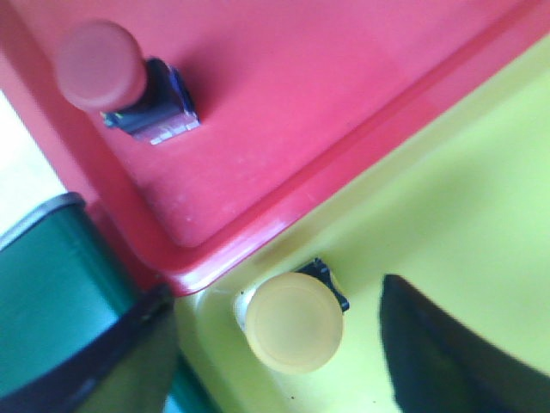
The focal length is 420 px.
Sideways adjustment for the red tray seen at (308, 89) in cm? Right 1.6 cm.
sideways and vertical correction to aim the gripper at the yellow button seen at (295, 318) in cm? Right 0.5 cm, down 3.0 cm.
Give the up/down error between the gripper's forward axis and the red tray seen at (308, 89), measured in the wrist camera view. Answer in cm. Up 4.3 cm.
What's the remaining forward stroke to the yellow button seen at (295, 318) in cm? 3.8 cm.
What's the along-axis gap between the gripper tips and the red tray seen at (308, 89) in cm? 15.1 cm.
